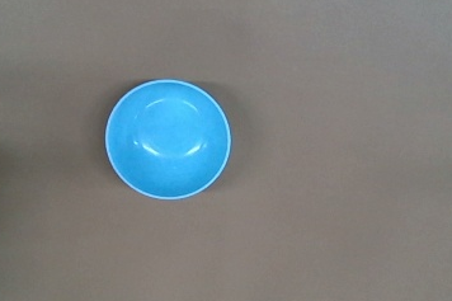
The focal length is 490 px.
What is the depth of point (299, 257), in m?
0.631
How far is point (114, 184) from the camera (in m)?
0.602
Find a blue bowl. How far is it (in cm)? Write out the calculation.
Pixel: (166, 130)
Edge pixels: (106, 139), (230, 139)
Size in the image = 230 - 106 = 124 px
Real size ~ 13.6 cm
Distance = focal length * real size / size in the image = 490 * 13.6 / 124 = 53.7 cm
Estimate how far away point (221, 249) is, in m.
0.627
